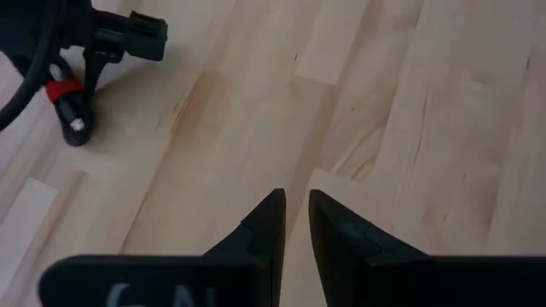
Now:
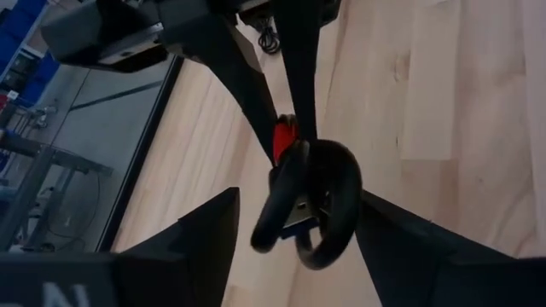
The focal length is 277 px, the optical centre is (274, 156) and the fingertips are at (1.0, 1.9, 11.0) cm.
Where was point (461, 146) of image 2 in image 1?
[347, 76]
